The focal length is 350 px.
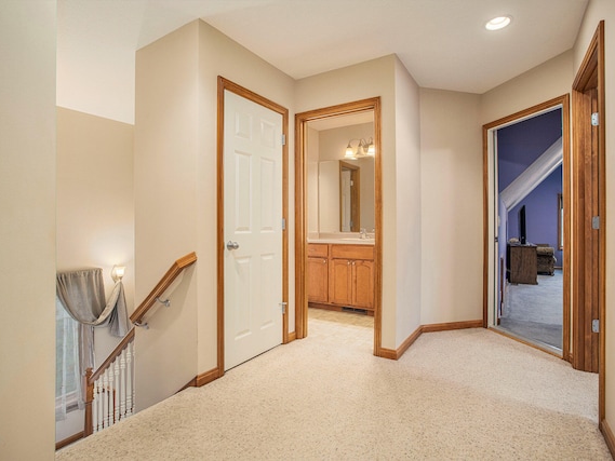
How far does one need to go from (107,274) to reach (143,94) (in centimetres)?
287

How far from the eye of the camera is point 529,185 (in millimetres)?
5432

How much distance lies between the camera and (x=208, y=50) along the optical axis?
2341 millimetres

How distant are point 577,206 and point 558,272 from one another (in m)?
7.10

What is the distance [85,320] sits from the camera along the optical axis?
4167mm

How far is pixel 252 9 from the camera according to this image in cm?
218

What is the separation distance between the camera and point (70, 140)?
4087 mm

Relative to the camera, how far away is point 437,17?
2300 millimetres

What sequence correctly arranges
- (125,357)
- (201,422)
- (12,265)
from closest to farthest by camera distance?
(12,265) → (201,422) → (125,357)

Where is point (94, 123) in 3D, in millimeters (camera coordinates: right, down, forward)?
(-2594, -1303, 4288)

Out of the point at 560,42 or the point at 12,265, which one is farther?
the point at 560,42

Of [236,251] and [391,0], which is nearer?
[391,0]

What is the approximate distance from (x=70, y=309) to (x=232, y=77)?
130 inches

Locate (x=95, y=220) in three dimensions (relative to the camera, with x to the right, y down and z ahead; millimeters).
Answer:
(-2616, -120, 4346)

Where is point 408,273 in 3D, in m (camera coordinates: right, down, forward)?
(0.86, 0.37, 3.06)

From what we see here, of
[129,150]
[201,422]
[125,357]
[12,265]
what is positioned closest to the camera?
[12,265]

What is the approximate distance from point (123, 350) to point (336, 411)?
203 centimetres

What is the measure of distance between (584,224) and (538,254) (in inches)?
252

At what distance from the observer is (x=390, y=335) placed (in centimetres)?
279

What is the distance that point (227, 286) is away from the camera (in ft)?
8.28

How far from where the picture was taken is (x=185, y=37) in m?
2.32

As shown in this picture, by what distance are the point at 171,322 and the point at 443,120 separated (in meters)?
3.07

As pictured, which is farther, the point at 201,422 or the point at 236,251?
the point at 236,251
